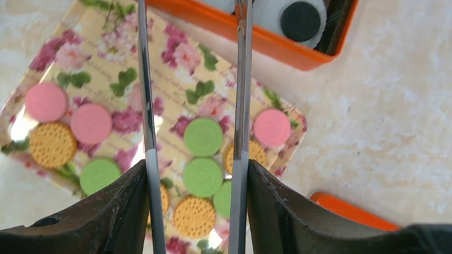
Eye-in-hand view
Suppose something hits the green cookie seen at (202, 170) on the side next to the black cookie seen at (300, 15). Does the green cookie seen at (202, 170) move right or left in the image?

left

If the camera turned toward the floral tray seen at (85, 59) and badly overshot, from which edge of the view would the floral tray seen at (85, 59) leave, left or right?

right

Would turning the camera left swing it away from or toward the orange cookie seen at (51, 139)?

toward

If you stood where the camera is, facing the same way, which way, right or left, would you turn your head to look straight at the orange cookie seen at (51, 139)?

left

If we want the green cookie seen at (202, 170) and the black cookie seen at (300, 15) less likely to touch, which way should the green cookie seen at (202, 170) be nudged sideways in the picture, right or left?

left

